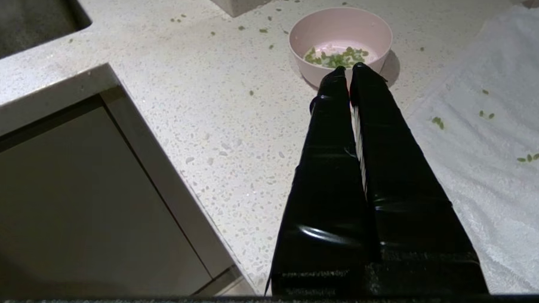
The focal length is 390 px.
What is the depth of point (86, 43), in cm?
52.5
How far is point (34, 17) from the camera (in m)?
0.828
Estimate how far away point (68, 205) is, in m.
0.588
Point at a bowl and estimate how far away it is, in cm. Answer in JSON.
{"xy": [335, 28], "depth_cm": 49.4}
